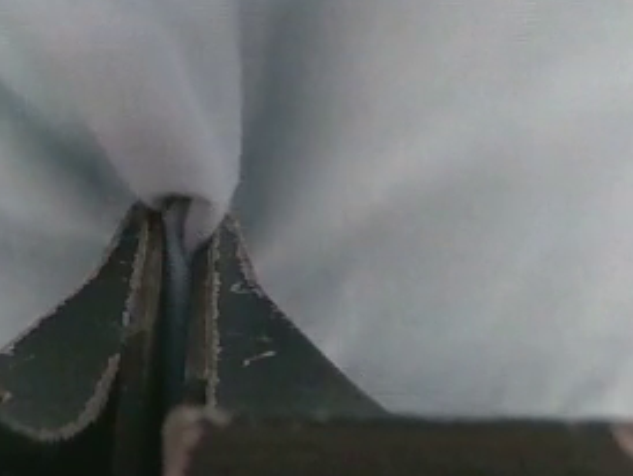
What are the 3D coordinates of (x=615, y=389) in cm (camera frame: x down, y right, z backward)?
(3.5, 7.1, -22.8)

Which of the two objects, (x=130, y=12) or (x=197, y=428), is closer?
(x=197, y=428)

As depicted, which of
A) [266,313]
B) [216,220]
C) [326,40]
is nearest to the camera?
[266,313]

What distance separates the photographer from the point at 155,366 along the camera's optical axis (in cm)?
9.0

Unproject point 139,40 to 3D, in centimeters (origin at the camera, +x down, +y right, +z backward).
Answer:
(-3.6, -3.2, -16.0)

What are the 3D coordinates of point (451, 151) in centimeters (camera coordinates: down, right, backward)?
(-1.9, 2.8, -19.3)

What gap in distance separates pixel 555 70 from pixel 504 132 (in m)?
0.017

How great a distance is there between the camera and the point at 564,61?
0.641 feet

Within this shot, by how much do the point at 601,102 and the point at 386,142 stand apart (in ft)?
0.165

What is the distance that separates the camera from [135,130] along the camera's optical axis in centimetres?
16.2

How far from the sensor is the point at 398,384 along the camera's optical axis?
8.32 inches

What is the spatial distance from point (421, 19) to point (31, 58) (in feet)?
0.256

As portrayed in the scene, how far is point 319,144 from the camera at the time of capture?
0.184 meters

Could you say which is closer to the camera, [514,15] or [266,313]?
[266,313]

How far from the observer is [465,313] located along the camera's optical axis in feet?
0.690

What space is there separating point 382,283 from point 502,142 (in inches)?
1.56

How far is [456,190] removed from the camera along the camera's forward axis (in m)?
0.197

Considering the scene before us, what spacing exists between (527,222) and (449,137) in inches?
1.16

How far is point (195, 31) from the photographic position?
0.166 m

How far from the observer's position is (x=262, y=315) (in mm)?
100

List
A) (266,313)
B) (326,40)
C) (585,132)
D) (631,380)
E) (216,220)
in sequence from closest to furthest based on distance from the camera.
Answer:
(266,313) → (216,220) → (326,40) → (585,132) → (631,380)

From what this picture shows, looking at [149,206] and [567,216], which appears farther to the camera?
[567,216]

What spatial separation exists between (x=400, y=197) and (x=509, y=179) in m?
0.025
